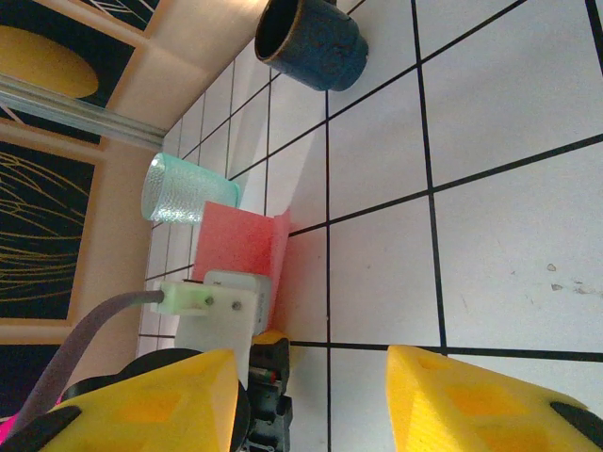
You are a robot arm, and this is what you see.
Judging by depth only, is the spot at (156, 159) nearer to the viewer than the spot at (382, 48)? (yes/no)
=> No
Which is at less depth: the spot at (132, 54) or the spot at (105, 431)?
=> spot at (105, 431)
As seen in the photo, which lies farther from the camera: the spot at (184, 29) or the spot at (16, 142)?
=> spot at (16, 142)
